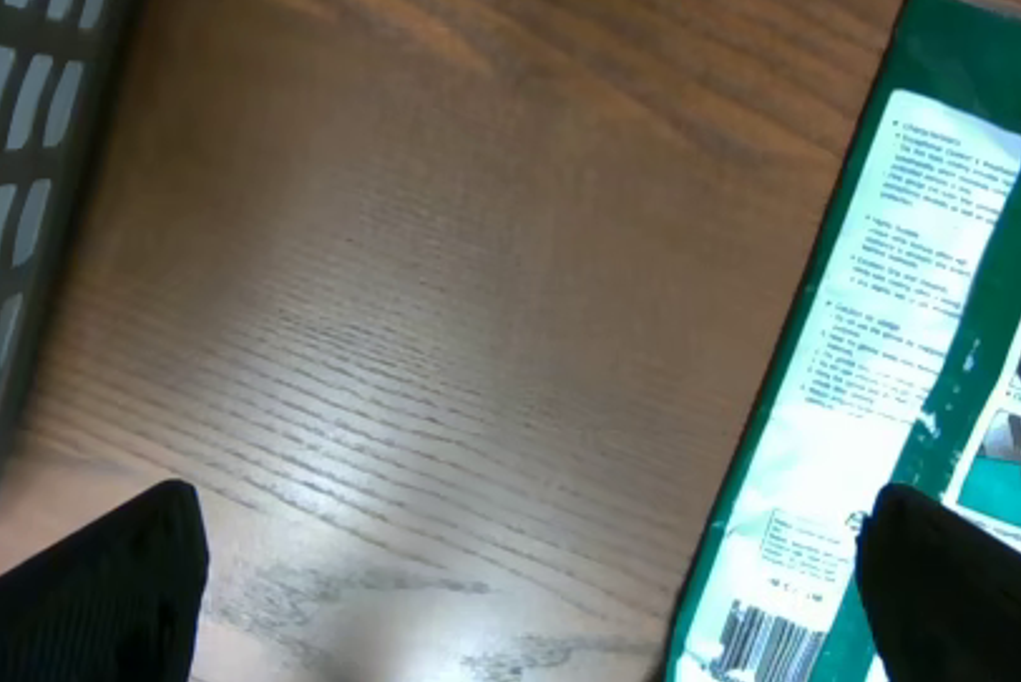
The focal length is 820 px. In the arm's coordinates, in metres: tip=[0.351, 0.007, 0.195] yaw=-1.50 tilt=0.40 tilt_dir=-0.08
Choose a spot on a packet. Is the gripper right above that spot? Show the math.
Packet: pixel (1014, 222)
Where the gripper would land: (489, 295)
Gap right in the picture ≈ 0.186 m
Gap up in the picture ≈ 0.028 m
Picture right, in the arm's axes = (cos(yaw), sin(yaw)) = (cos(-1.50), sin(-1.50)) = (0.071, -0.997)
Picture up, in the arm's axes = (-sin(yaw), cos(yaw)) = (0.997, 0.071)
Move = gap right × picture right + gap up × picture up = 0.186 × (0.071, -0.997) + 0.028 × (0.997, 0.071) = (0.041, -0.183) m
New position = tip + move = (0.351, 0.007) + (0.041, -0.183) = (0.392, -0.176) m
Length of the move = √(0.041² + (-0.183)²) = 0.188 m
Lined up (within 0.02 m)? 0.188 ≥ 0.02, so no
